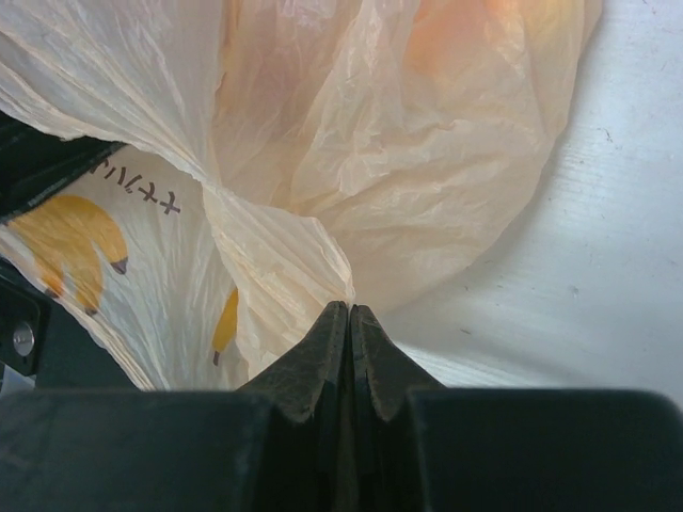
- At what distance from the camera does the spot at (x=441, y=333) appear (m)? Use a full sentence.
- The distance from the camera to the spot at (x=441, y=333) is 0.252m.
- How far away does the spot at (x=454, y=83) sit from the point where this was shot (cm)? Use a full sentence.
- The range from the camera to the spot at (x=454, y=83) is 22.7cm.
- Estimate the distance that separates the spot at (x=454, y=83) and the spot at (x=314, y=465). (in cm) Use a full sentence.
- The actual distance between the spot at (x=454, y=83) and the spot at (x=314, y=465) is close to 21.6cm.
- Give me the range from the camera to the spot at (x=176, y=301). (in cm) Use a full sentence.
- The spot at (x=176, y=301) lies at roughly 21.3cm from the camera.
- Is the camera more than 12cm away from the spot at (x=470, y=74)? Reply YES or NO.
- YES
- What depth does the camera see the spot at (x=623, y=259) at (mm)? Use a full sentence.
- Relative to the camera, the spot at (x=623, y=259) sits at a depth of 211mm.
